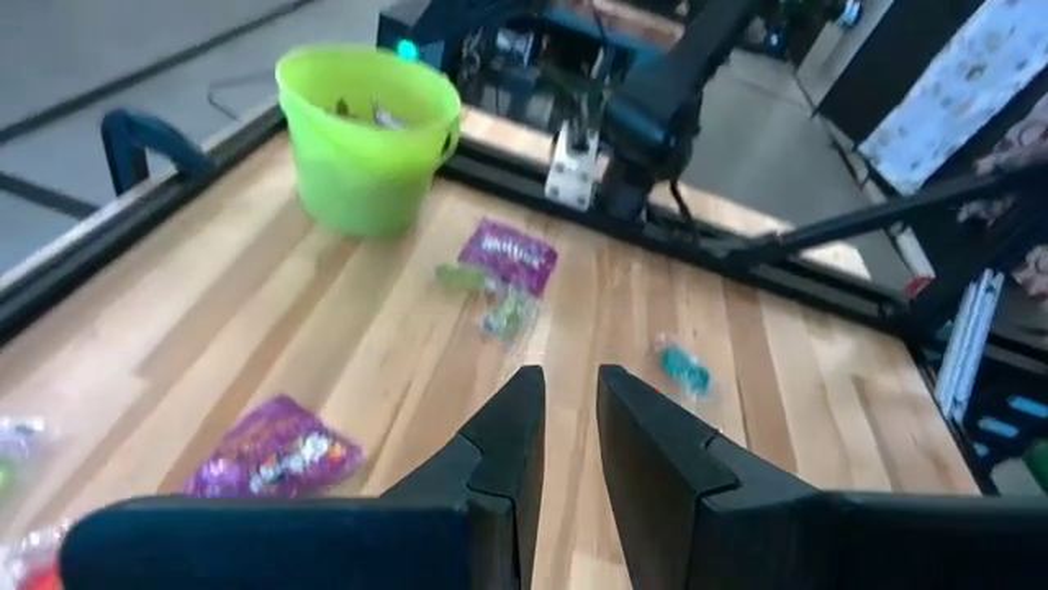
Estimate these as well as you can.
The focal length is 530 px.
Question: Is the lime green bucket's width under 30 centimetres? Answer in JSON.
Answer: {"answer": true}

Question: What's the grasp width for the magenta-purple candy packet at x=508, y=253? (in cm) No need to be exact. Answer in JSON.
Answer: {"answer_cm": 8}

Question: Of the two, the magenta-purple candy packet at x=508, y=253 and the lime green bucket, which one is farther back? Answer in JSON.
Answer: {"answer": "magenta-purple candy packet"}

